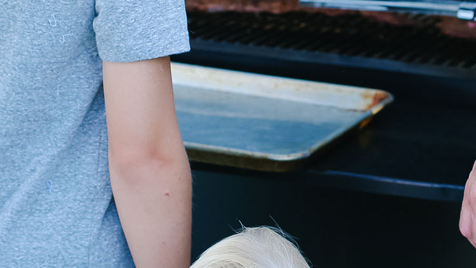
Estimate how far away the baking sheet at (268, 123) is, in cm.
171.5
